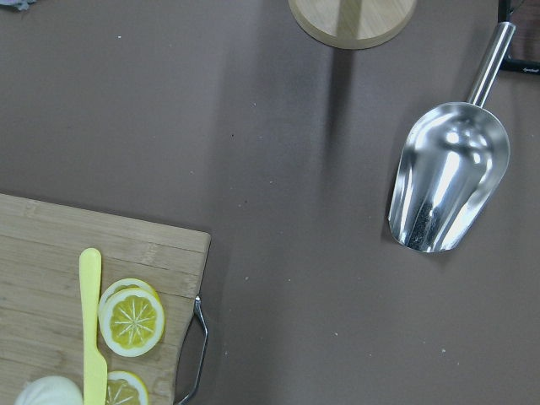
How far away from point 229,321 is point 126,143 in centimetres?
22.2

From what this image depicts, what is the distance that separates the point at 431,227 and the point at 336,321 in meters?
0.132

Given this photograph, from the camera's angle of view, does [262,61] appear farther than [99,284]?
Yes

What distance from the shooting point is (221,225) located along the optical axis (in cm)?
40.7

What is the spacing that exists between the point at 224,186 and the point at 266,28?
19.6 centimetres

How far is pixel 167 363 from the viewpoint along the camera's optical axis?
1.190ft

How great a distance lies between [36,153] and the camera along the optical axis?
429 mm

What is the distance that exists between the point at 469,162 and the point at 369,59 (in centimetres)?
16.0

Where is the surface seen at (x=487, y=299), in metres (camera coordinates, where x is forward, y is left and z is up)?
(0.383, -0.213, -0.096)

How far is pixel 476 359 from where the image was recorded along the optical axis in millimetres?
372

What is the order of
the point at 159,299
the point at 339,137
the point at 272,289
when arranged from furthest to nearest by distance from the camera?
1. the point at 339,137
2. the point at 272,289
3. the point at 159,299

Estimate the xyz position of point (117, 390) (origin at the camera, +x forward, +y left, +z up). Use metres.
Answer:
(0.355, 0.140, -0.172)

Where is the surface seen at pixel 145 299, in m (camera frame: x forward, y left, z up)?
(0.360, 0.116, -0.091)

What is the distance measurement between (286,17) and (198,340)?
0.371 meters

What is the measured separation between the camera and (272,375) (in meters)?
0.374

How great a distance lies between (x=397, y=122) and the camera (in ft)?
1.397

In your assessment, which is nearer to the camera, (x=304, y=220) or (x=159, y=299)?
(x=159, y=299)

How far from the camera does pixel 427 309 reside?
0.383m

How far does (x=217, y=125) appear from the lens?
1.413ft

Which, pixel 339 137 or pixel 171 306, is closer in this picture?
pixel 171 306

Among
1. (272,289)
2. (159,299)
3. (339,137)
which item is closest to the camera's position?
(159,299)

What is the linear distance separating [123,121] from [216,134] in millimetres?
106

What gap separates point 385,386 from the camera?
1.212 feet
